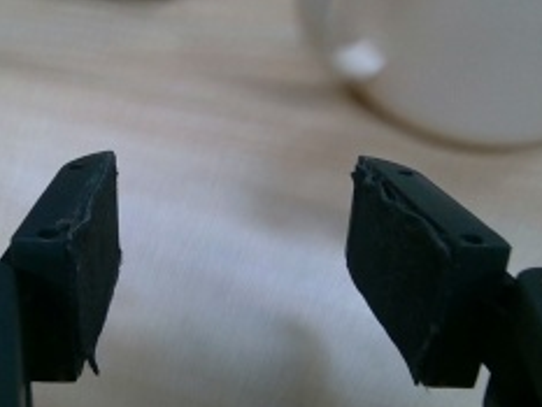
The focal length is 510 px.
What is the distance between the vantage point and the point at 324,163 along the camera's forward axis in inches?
6.40

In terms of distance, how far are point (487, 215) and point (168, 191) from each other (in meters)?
0.095

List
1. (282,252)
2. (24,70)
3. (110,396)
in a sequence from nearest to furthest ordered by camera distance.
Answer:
(110,396)
(282,252)
(24,70)

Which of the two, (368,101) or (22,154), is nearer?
(22,154)

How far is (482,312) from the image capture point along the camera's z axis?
0.079m

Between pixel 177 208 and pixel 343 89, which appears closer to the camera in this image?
pixel 177 208

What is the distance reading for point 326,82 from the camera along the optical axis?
0.592ft

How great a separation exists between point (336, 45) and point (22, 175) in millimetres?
100

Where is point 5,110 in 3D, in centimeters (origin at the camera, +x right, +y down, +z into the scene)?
(-8.8, -3.1, 15.7)

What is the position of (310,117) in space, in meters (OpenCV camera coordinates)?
(0.013, -0.029, 0.172)

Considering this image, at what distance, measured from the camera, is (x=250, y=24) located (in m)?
0.191

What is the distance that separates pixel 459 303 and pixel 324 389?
0.198ft

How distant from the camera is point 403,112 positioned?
0.550ft

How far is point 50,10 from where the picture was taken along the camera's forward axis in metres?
0.182

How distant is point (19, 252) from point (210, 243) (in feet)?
0.261

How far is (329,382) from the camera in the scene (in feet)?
0.423

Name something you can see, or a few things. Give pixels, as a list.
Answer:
- mug (503, 12)

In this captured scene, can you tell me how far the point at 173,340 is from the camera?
5.04 inches
